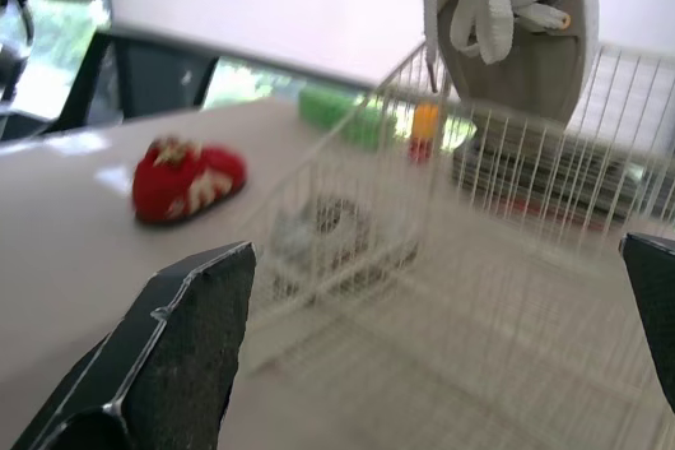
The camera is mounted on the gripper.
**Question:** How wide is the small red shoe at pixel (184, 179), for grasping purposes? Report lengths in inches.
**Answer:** 2.8 in.

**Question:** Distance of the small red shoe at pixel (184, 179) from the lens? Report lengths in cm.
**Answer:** 46.4 cm.

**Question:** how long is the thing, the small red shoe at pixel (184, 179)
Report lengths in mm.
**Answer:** 105 mm.

